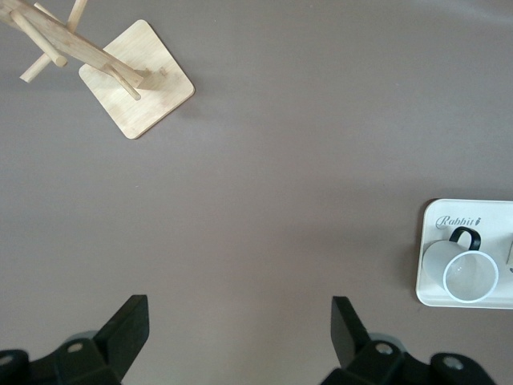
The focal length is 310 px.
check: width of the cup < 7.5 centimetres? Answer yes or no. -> No
